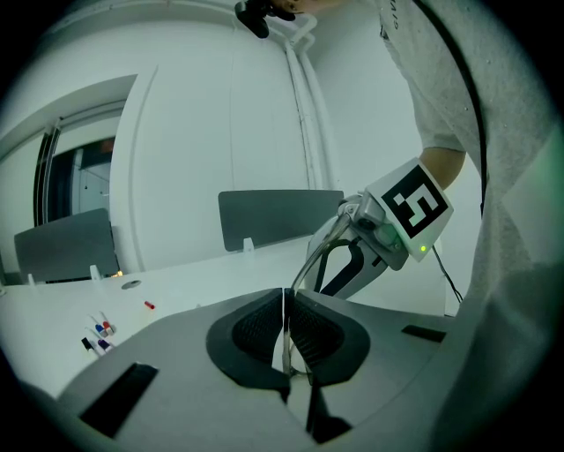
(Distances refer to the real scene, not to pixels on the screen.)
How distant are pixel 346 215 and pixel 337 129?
113.2cm

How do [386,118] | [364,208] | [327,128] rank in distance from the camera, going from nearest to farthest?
[364,208]
[386,118]
[327,128]

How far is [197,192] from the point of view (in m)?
0.542

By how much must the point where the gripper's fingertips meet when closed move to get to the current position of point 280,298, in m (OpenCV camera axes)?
(-0.009, 0.006, -0.012)

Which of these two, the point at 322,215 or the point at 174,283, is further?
the point at 322,215

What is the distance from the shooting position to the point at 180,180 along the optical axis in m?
0.496

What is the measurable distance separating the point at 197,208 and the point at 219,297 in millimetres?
453

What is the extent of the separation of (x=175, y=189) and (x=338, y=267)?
0.694 metres

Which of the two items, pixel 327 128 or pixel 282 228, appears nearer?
pixel 282 228

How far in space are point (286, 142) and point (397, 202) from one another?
87.7 centimetres

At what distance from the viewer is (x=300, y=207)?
694 millimetres

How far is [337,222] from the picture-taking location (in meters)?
0.151

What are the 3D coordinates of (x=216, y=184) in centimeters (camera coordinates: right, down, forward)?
(-31.6, -19.1, 58.7)

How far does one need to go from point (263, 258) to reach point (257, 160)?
53.9cm

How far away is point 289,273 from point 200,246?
1.484ft

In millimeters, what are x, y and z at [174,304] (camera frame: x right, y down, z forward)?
(-221, 165, 206)

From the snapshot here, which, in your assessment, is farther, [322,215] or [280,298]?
[322,215]

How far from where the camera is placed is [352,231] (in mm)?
148

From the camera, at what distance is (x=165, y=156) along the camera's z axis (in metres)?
0.450

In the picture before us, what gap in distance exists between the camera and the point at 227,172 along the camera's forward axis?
615 mm

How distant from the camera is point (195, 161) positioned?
0.527 meters

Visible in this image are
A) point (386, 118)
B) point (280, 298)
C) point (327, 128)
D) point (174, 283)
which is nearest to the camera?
point (280, 298)

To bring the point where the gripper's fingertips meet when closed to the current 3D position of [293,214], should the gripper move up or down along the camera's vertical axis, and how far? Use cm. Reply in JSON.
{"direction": "up", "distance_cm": 10.0}

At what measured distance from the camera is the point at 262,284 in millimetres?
285

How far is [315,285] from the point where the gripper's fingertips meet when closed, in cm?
5.8

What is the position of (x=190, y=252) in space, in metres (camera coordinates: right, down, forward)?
(-0.413, 0.131, 0.527)

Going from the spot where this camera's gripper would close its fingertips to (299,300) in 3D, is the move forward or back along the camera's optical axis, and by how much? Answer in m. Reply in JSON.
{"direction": "back", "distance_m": 0.027}
